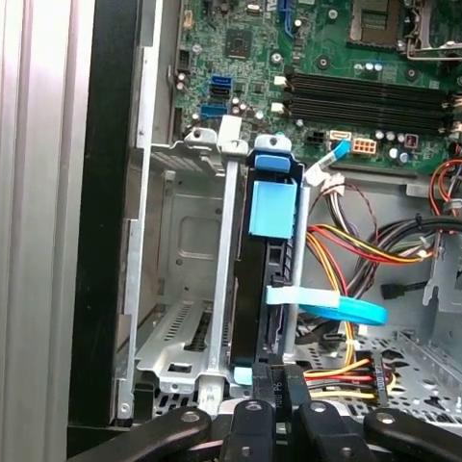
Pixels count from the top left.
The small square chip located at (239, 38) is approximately 2 cm in width.
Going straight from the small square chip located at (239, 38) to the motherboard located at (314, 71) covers 7 cm.
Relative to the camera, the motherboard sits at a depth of 32 cm.
